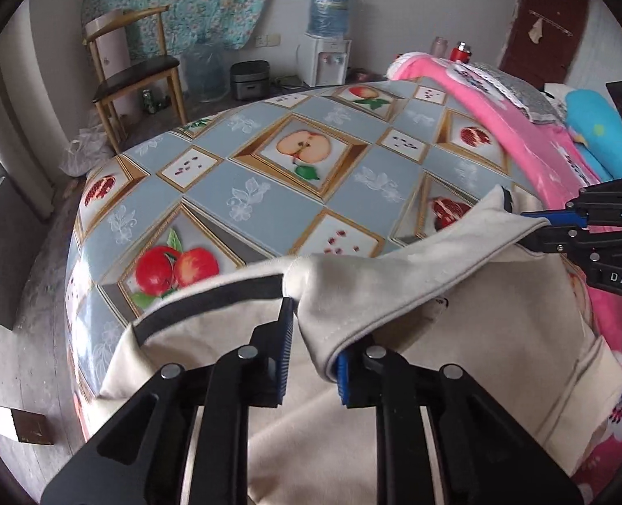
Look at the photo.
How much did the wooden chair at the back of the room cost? I can't tell the chair's price from this photo.
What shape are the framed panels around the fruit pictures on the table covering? They are diamond-shaped.
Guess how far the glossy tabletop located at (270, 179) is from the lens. 26.7 cm
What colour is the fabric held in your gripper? Cream or beige
